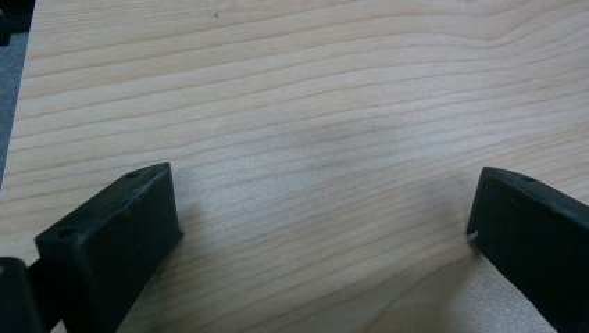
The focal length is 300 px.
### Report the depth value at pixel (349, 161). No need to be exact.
11 cm

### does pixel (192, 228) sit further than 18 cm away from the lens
nope

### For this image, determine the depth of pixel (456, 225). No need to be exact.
10 cm

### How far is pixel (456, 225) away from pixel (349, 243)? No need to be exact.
4 cm

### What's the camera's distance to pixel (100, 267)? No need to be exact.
6 cm

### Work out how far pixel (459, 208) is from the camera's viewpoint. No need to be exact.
10 cm

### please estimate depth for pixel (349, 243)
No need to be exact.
10 cm

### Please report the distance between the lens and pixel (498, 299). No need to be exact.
9 cm

